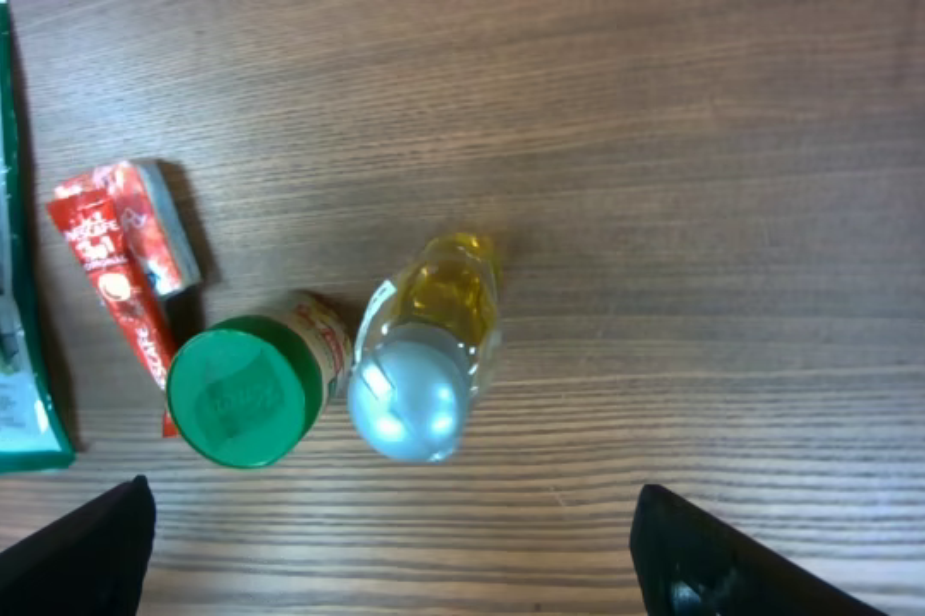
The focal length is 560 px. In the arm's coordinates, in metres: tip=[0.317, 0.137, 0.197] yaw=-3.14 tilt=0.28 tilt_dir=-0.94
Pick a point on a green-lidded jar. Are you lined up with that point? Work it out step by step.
Green-lidded jar: at (257, 373)
Spot straight below the gripper: (420, 415)
Gap right in the picture ≈ -0.079 m
Gap up in the picture ≈ -0.023 m, ignoring height (the point only appears above the landing spot because of the viewpoint)
Picture right, in the arm's axes = (cos(yaw), sin(yaw)) = (cos(-3.14), sin(-3.14)) = (-1.000, -0.002)
Picture up, in the arm's axes = (-sin(yaw), cos(yaw)) = (0.002, -1.000)
Move = gap right * picture right + gap up * picture up = -0.079 * (-1.000, -0.002) + (-0.023) * (0.002, -1.000) = (0.079, 0.023) m
Target = tip + move = (0.317, 0.137) + (0.079, 0.023) = (0.396, 0.160) m
Length of the move = sqrt(0.079^2 + 0.023^2) = 0.082 m
Lined up (within 0.02 m)? 0.082 >= 0.02, so no
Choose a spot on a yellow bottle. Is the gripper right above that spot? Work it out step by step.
Yellow bottle: at (429, 334)
Spot straight below the gripper: (420, 415)
Gap right in the picture ≈ 0.000 m
Gap up in the picture ≈ 0.017 m
Picture right, in the arm's axes = (cos(yaw), sin(yaw)) = (cos(-3.14), sin(-3.14)) = (-1.000, -0.002)
Picture up, in the arm's axes = (-sin(yaw), cos(yaw)) = (0.002, -1.000)
Move = gap right * picture right + gap up * picture up = 0.000 * (-1.000, -0.002) + 0.017 * (0.002, -1.000) = (0.000, -0.017) m
Target = tip + move = (0.317, 0.137) + (0.000, -0.017) = (0.317, 0.120) m
Length of the move = sqrt(0.000^2 + (-0.017)^2) = 0.017 m
Lined up (within 0.02 m)? 0.017 < 0.02, so yes
